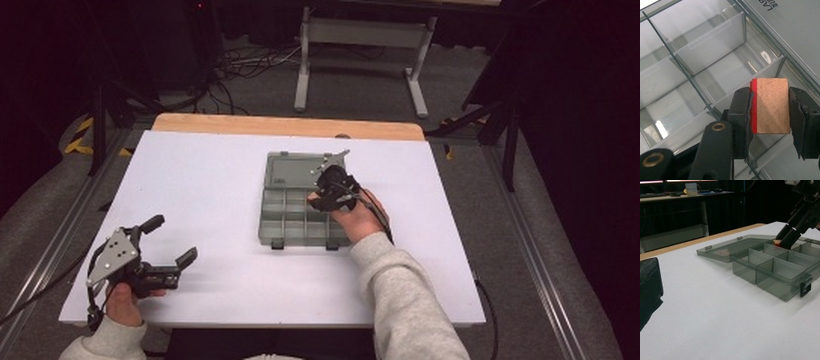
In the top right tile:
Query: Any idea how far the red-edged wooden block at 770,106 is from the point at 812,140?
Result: 26 millimetres
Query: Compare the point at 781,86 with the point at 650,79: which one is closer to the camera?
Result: The point at 781,86
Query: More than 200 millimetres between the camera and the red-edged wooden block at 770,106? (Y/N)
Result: N
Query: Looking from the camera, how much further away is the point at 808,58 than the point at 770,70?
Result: 27 millimetres
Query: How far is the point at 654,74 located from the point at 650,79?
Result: 6 millimetres
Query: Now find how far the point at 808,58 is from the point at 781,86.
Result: 85 millimetres
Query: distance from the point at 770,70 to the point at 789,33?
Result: 62 millimetres
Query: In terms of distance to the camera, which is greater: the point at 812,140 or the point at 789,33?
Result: The point at 789,33
